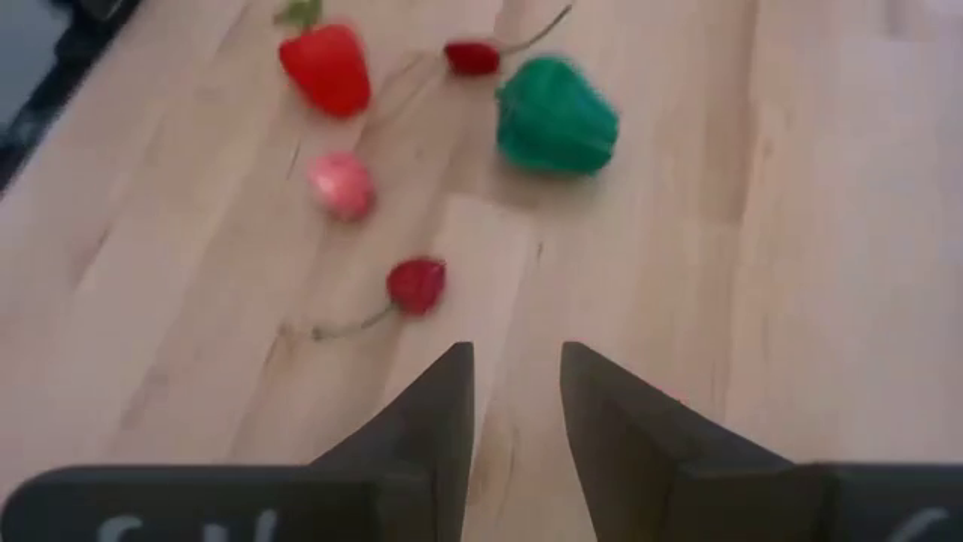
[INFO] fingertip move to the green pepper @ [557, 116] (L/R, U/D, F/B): Right 21 millimeters / up 46 millimeters / forward 111 millimeters.
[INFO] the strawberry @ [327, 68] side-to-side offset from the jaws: Left 80 millimeters.
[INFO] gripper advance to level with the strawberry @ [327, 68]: 143 millimeters.
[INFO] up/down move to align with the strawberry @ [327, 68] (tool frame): Up 66 millimeters.
